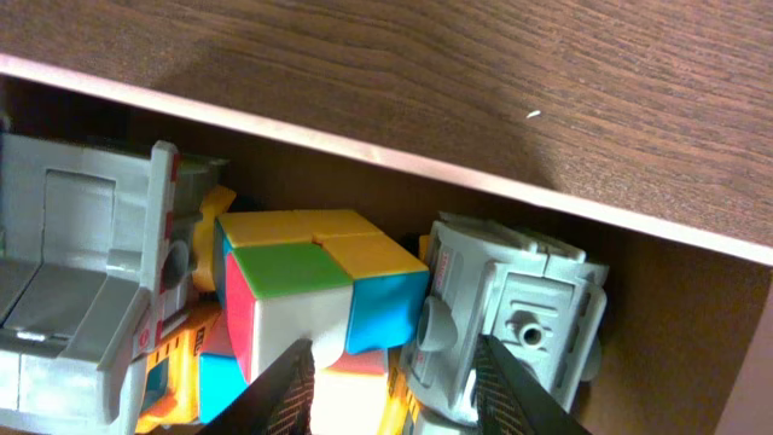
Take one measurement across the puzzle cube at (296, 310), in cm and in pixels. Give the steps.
True span ≈ 4.0 cm
Edges: (228, 315), (350, 307)
Span in the image = √((350 − 228)² + (315 − 307)²) = 122 px
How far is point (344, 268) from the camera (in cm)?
12.4
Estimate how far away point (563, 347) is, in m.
0.114
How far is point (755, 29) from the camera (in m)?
0.155
